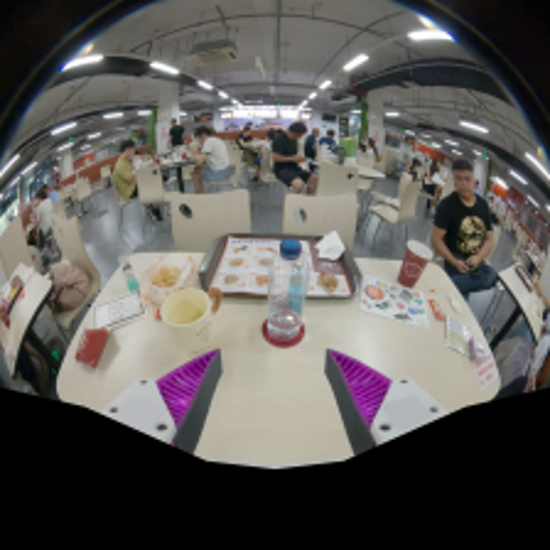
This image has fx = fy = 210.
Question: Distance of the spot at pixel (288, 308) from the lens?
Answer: It's 352mm away.

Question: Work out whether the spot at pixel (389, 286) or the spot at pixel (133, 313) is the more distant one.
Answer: That would be the spot at pixel (389, 286).

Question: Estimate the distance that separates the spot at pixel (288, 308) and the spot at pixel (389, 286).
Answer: Approximately 370mm.

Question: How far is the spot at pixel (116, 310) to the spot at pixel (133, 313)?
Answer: I get 65mm.

